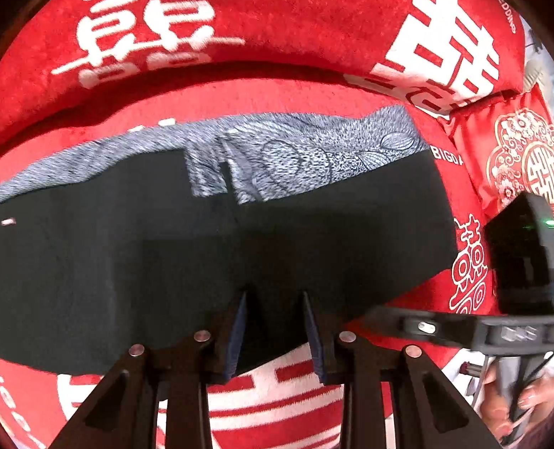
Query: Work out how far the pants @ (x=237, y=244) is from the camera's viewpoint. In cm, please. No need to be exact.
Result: 14
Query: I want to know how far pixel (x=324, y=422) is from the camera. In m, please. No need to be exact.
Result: 0.14
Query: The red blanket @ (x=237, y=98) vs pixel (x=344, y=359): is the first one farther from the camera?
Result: yep
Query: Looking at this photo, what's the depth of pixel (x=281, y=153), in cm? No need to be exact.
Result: 16
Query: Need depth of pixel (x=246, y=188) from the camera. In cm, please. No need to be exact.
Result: 15
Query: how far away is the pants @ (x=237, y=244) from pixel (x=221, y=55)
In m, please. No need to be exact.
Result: 0.20
